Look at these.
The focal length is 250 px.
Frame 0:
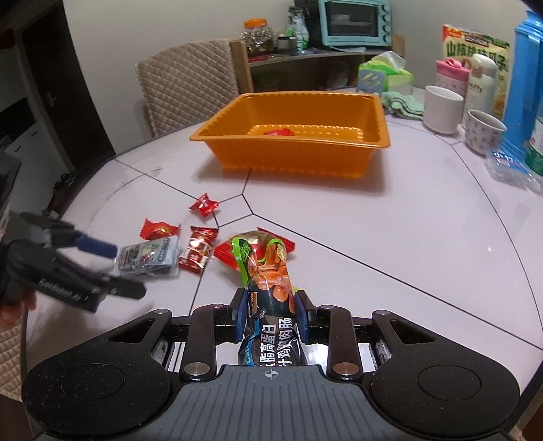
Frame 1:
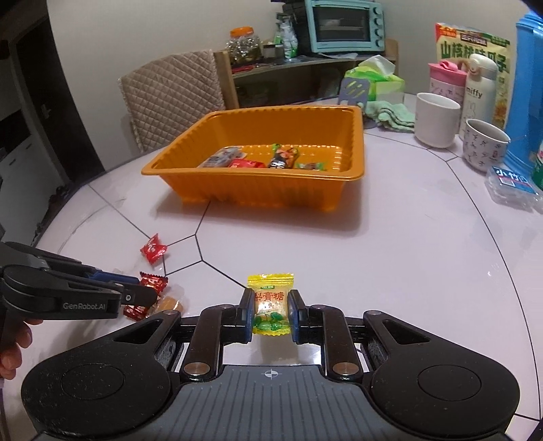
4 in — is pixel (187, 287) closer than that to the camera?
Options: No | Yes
No
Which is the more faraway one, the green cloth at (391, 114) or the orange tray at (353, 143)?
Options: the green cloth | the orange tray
the green cloth
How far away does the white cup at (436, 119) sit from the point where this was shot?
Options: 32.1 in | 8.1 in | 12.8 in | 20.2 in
12.8 in
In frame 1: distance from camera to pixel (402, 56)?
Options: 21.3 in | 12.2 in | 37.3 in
37.3 in
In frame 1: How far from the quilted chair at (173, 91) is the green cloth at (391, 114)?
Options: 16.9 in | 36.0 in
36.0 in
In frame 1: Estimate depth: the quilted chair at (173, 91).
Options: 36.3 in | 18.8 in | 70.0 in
36.3 in
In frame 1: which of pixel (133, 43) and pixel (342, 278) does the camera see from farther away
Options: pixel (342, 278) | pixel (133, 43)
pixel (133, 43)
